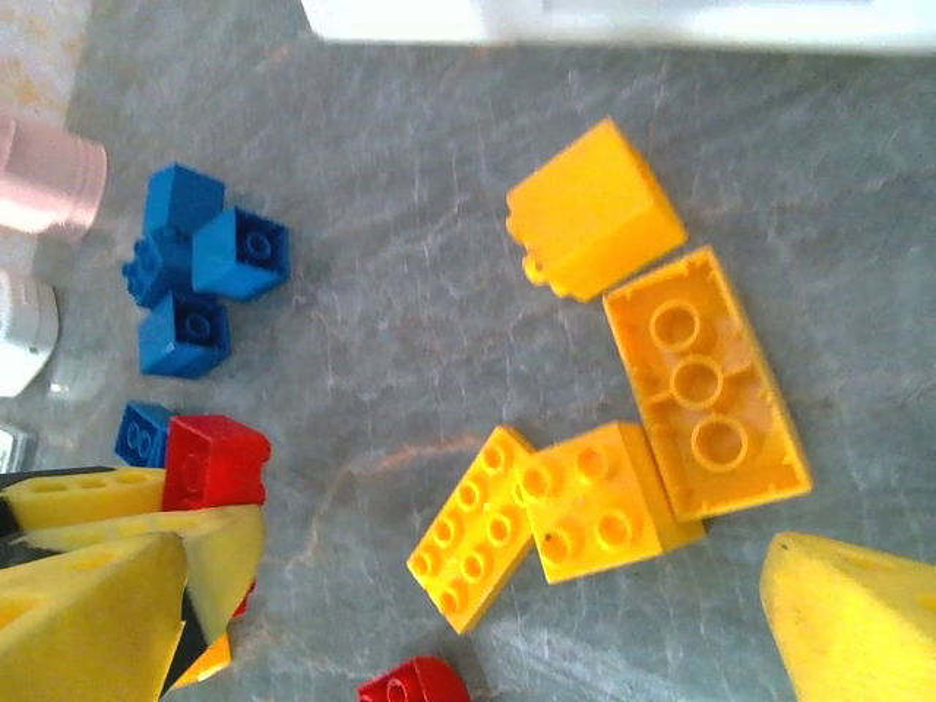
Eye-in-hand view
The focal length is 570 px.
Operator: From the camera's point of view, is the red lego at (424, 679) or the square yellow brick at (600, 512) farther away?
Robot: The red lego
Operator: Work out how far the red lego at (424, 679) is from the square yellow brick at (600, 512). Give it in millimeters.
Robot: 96 millimetres
